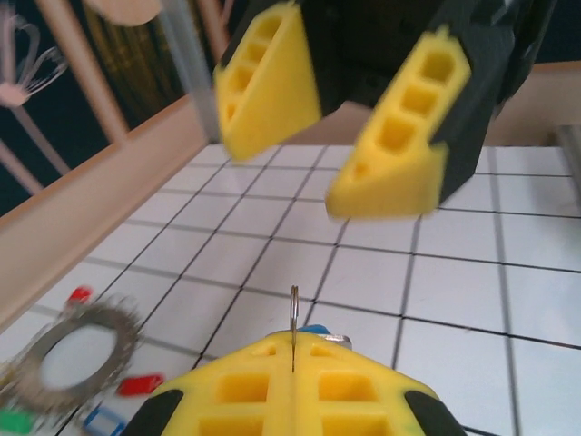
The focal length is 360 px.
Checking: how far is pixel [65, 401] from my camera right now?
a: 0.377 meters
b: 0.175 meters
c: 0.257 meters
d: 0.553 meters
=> a
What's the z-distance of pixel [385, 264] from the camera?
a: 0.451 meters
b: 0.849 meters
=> a
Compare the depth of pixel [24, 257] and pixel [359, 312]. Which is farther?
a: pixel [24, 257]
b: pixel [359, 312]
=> a
